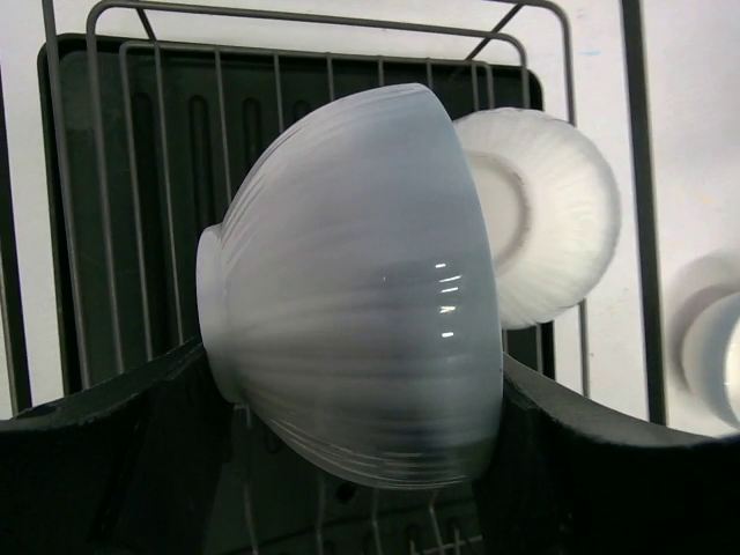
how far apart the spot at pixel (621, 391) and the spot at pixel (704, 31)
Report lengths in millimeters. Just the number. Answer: 331
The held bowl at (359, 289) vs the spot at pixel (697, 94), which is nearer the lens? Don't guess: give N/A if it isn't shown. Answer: held bowl at (359, 289)
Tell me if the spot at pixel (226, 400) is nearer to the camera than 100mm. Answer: No
